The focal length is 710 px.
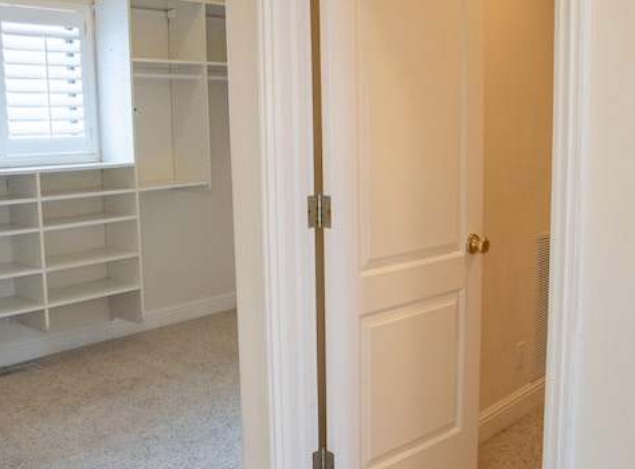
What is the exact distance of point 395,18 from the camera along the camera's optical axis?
2121 millimetres

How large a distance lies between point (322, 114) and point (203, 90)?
288 cm

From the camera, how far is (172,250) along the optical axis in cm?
500

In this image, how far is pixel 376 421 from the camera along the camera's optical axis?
2214 millimetres

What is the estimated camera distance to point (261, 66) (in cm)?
196

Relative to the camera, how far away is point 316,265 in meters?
2.07

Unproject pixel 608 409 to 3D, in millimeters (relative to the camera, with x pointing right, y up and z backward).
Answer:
(536, -321, -1302)

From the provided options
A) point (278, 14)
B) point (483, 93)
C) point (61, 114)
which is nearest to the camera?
point (278, 14)

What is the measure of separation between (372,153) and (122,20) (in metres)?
2.67

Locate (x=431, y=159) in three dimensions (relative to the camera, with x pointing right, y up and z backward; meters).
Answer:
(0.37, 0.24, -2.28)

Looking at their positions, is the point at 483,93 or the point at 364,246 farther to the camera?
the point at 483,93

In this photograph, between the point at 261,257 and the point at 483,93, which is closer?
the point at 261,257

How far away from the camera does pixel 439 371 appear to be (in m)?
2.39

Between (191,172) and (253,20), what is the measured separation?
2949 millimetres

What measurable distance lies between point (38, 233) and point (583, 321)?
327 centimetres

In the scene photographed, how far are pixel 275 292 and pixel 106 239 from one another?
283 centimetres

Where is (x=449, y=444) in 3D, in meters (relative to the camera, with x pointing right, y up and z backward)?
(0.46, -0.73, -2.48)

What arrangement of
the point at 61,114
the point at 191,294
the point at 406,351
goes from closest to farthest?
the point at 406,351
the point at 61,114
the point at 191,294

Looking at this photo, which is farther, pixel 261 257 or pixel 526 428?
pixel 526 428

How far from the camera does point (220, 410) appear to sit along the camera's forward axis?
3.50 meters

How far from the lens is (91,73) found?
14.4 ft

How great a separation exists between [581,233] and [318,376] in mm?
1053

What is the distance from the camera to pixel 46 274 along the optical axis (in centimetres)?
412
